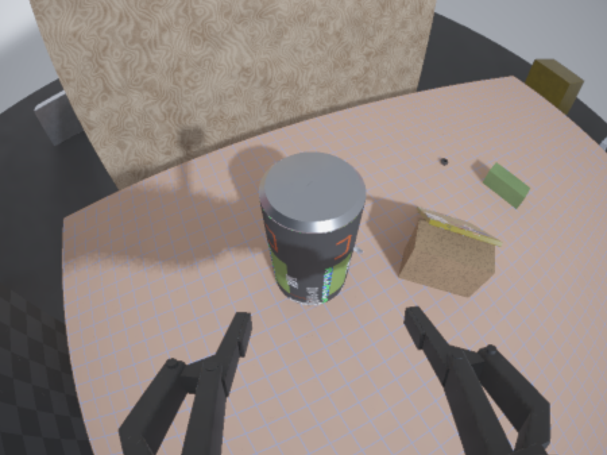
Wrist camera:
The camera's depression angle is 55°.
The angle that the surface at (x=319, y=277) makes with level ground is 90°.
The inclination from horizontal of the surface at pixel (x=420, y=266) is 90°.
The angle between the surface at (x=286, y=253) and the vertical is 0°.
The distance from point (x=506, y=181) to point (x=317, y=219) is 30 cm.
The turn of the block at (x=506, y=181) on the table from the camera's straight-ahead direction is 40°.
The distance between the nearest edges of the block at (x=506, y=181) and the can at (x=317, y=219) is 23 cm.
